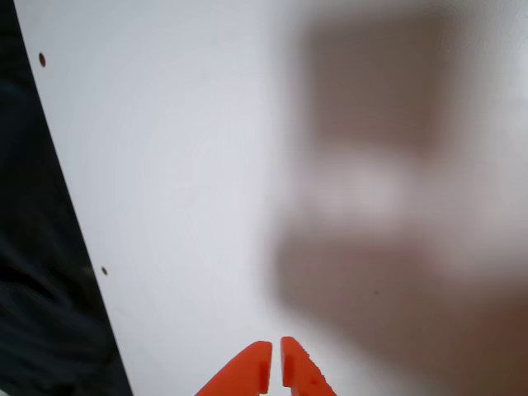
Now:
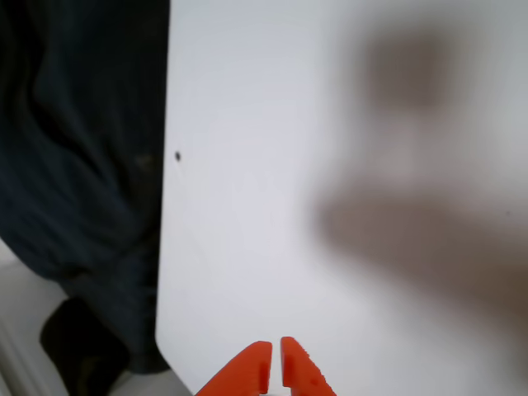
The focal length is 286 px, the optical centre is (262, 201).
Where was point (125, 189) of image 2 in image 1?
[82, 302]
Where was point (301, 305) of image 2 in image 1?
out of view
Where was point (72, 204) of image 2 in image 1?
[35, 330]
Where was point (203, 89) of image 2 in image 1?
[95, 210]
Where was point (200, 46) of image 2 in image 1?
[78, 173]
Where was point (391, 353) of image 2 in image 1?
out of view
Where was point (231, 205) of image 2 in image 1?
[157, 315]
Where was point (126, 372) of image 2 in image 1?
out of view
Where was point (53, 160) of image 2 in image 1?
[5, 294]
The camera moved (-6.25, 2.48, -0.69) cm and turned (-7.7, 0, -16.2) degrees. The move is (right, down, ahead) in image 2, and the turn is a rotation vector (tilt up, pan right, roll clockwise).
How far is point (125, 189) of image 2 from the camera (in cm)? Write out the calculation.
Same point in image 1: (82, 302)
Lens distortion: small
With the camera's turn undone = (82, 302) rotated by (7.7, 0, 16.2) degrees = (71, 209)
Shift in x = 71 - 125 = -54 px
Pixels from centre = 71 - 262 = -191 px
Depth = (focal length · move right - pixels from centre · move ahead) / shift = (286 · (-6.25) - (-191) · (-0.69)) / (-54) = (-1787.5 - 131.79) / (-54) = -1919.29 / (-54) = 35.5 cm
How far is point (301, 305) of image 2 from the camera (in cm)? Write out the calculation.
Same point in image 1: out of view, so can't triangulate
Depth by eye ≈ 19.5 cm
